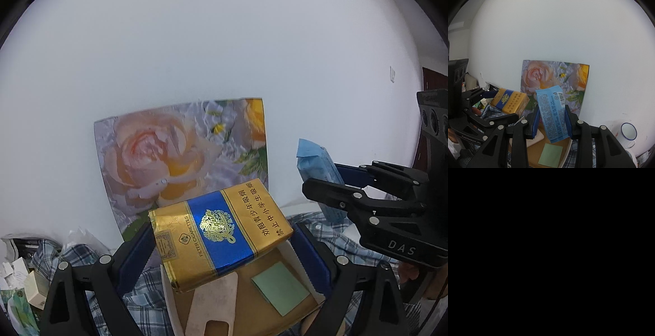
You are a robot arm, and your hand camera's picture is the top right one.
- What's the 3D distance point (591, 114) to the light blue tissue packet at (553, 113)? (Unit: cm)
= 30.0
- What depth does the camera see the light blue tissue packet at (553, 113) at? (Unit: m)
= 0.099
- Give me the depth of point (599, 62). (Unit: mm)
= 240
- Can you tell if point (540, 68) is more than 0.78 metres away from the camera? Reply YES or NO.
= NO.
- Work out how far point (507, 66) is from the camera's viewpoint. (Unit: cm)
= 43.3
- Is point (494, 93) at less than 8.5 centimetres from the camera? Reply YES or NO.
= NO.
